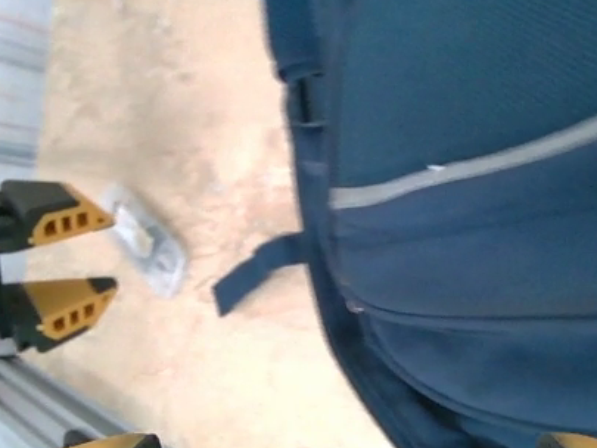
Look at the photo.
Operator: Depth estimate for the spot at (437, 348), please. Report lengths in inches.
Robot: 7.8 inches
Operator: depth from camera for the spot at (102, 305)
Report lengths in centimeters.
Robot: 42.1 centimeters
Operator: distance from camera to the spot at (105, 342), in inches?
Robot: 21.7 inches
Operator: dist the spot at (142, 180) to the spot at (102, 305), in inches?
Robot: 5.6 inches
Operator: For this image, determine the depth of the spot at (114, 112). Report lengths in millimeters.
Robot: 567 millimeters
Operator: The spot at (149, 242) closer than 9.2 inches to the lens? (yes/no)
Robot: no
